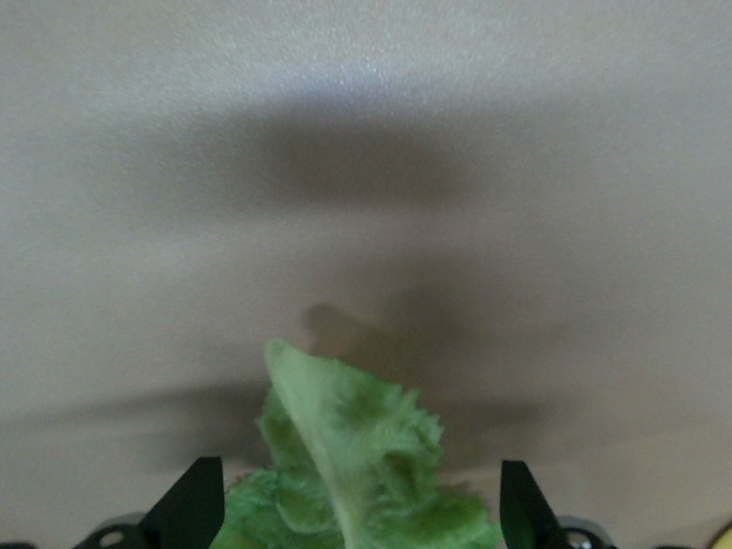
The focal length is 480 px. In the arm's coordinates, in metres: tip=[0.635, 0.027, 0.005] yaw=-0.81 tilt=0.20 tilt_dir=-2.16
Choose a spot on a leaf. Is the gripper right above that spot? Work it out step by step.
Leaf: at (353, 507)
Where the gripper would land: (367, 472)
Offset right in the picture ≈ -0.004 m
Offset up in the picture ≈ 0.001 m
Picture right, in the arm's axes = (cos(yaw), sin(yaw)) = (cos(-0.81), sin(-0.81)) = (0.689, -0.724)
Picture up, in the arm's axes = (-sin(yaw), cos(yaw)) = (0.724, 0.689)
Move = offset right × picture right + offset up × picture up = -0.004 × (0.689, -0.724) + 0.001 × (0.724, 0.689) = (-0.002, 0.004) m
Target = tip + move = (0.635, 0.027) + (-0.002, 0.004) = (0.633, 0.031) m
Length of the move = √((-0.002)² + 0.004²) = 0.004 m
Lined up (within 0.02 m)? 0.004 < 0.02, so yes
